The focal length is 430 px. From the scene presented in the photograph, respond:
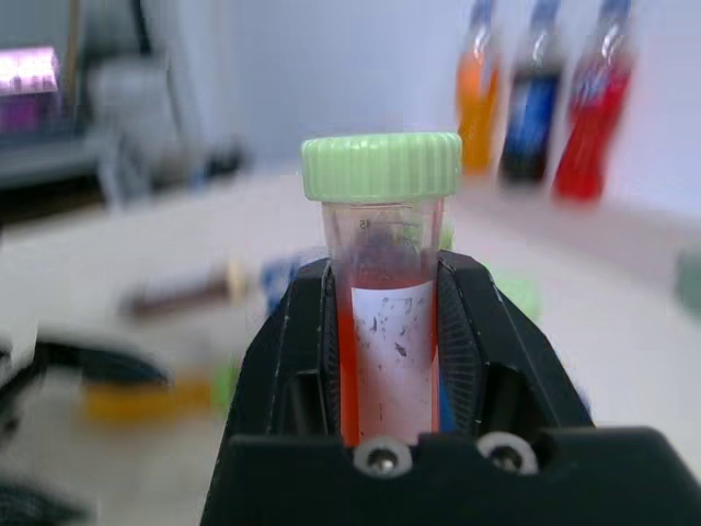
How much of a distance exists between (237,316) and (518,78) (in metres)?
0.486

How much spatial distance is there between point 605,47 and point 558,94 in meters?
0.088

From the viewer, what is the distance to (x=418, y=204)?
80 mm

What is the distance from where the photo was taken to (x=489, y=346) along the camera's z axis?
0.222ft

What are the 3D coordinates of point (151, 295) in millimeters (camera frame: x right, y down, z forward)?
(-171, 29, 381)

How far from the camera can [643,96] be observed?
51.4 centimetres

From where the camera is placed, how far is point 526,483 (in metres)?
0.051

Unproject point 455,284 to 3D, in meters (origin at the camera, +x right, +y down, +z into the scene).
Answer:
(0.022, 0.004, 0.086)

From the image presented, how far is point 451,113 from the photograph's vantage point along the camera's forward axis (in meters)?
0.760

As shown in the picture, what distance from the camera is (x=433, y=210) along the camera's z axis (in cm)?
8.4

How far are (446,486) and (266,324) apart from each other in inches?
1.51

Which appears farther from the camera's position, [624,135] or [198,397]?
[624,135]

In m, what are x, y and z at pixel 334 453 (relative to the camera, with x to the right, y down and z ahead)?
(-0.001, 0.025, 0.057)

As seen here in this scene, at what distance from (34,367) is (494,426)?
9.82 inches

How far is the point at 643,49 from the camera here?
0.495 metres

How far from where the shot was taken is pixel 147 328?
1.246ft

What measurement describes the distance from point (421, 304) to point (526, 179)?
611mm

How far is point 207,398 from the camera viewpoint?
0.901 ft

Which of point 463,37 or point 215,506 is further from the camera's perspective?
point 463,37

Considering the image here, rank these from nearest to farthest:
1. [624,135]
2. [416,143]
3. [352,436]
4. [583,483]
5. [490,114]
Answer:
[583,483], [416,143], [352,436], [624,135], [490,114]

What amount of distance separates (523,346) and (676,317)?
1.287ft

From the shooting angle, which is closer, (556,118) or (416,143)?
(416,143)

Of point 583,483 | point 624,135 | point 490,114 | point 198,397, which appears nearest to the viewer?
point 583,483
